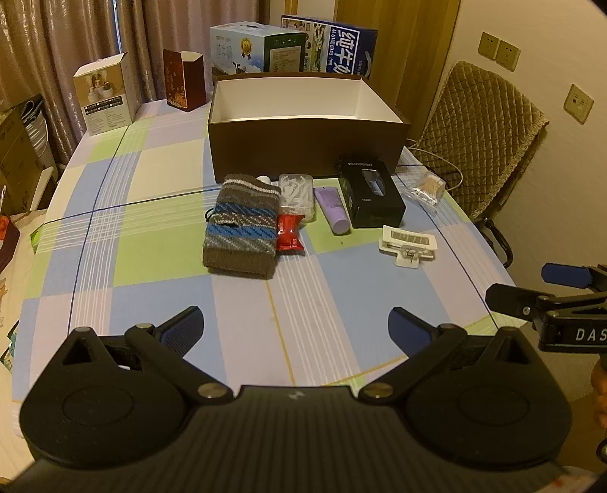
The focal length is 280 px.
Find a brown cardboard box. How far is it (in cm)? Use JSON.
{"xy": [270, 124], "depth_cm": 40.4}
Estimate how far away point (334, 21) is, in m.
0.61
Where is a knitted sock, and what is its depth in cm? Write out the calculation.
Location: (241, 226)
Endpoints: (209, 217), (275, 230)
Apparent span = sqrt((275 - 209)^2 + (230 - 217)^2) = 67 px
Physical span ≈ 9.0 cm
Depth = focal length * physical span / apparent span = 280 * 9.0 / 67 = 37.6 cm
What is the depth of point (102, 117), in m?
0.55
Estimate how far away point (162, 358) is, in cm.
7.1
